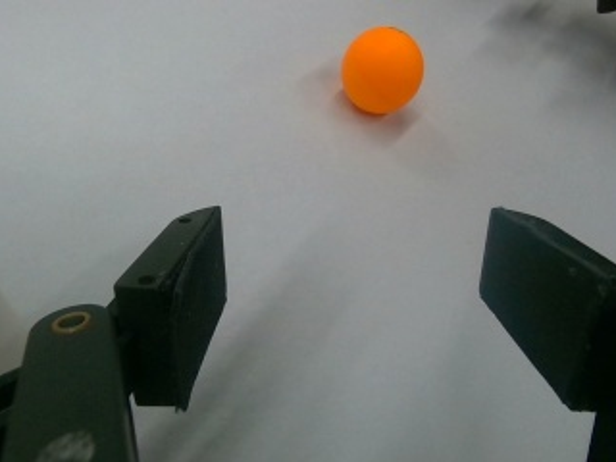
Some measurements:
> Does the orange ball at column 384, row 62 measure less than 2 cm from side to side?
no
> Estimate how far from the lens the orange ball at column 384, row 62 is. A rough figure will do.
19 cm
